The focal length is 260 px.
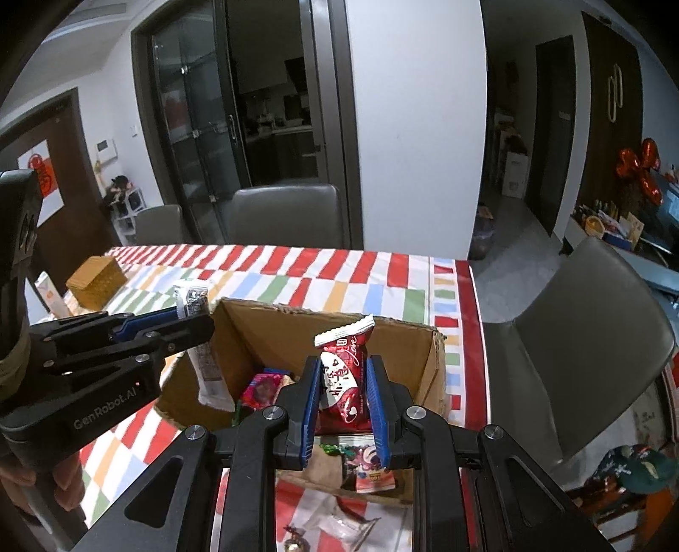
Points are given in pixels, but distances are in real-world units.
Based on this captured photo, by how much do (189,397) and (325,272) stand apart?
37.5cm

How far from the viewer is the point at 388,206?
50.09 inches

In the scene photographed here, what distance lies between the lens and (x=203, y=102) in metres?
1.143

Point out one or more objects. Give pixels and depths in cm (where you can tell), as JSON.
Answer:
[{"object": "pink wrapper", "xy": [263, 389], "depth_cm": 30.2}, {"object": "red heart-printed snack packet", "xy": [345, 384], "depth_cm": 11.0}, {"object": "small green-wrapped sweet", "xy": [331, 449]}, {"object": "red-and-white packet", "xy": [369, 467], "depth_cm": 24.2}, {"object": "long white packet", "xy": [208, 365], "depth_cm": 16.2}, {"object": "clear wrapper", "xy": [348, 525]}]

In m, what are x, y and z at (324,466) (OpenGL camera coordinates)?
(-0.022, -0.202, -0.256)

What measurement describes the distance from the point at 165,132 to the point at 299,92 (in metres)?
2.240

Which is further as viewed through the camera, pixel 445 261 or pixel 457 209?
pixel 457 209

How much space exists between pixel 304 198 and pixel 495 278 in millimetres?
1458

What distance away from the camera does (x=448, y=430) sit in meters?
0.067

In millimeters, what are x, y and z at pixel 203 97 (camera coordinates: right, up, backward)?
(-870, 1219, -1117)

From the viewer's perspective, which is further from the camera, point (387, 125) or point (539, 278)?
point (539, 278)

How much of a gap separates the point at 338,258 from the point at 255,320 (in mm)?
330

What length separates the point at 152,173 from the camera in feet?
4.760

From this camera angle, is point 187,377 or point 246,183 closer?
point 187,377

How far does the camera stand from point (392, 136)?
40.24 inches

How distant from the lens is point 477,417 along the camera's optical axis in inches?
11.07

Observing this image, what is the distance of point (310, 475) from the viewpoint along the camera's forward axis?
0.248 m

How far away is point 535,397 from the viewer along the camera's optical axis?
0.499m
